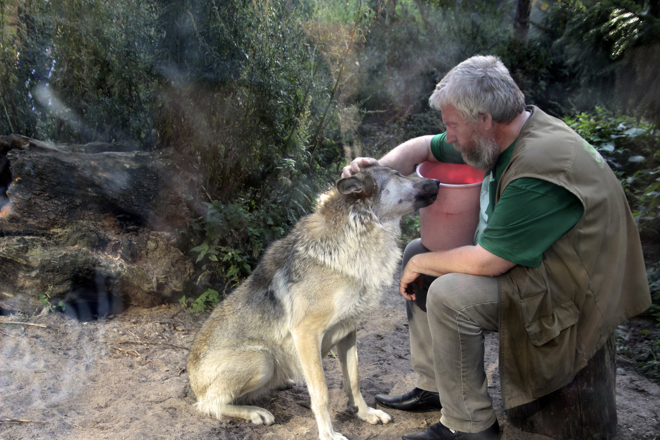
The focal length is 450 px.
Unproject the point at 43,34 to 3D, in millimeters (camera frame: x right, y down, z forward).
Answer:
(-3112, -2012, 4941)

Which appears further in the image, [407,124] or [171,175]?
[407,124]

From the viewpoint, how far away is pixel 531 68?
11242 millimetres

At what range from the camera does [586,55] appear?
4.75 meters

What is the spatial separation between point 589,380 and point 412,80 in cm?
1000

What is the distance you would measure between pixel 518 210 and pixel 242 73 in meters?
3.35

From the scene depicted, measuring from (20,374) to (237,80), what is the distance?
330 cm

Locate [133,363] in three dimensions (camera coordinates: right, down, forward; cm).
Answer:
(-171, 126, 397)

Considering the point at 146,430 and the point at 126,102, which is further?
the point at 126,102

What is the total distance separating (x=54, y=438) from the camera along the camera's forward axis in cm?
288

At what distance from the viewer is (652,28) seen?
3914 mm

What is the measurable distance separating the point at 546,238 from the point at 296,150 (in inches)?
138

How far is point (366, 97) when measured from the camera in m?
11.1

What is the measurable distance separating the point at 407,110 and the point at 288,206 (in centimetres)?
633

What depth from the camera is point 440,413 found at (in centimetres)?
352

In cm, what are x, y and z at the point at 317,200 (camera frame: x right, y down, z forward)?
(-10, -16, 368)

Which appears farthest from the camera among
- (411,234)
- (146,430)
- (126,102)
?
(411,234)

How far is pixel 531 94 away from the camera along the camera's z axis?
11.1m

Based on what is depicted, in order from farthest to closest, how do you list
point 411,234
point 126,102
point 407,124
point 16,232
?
point 407,124
point 411,234
point 126,102
point 16,232

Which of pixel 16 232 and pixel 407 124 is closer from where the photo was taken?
pixel 16 232

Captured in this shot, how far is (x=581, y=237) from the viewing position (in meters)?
2.54

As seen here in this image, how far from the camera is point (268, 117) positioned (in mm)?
5113

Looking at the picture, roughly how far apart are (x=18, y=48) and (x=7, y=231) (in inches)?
82.7
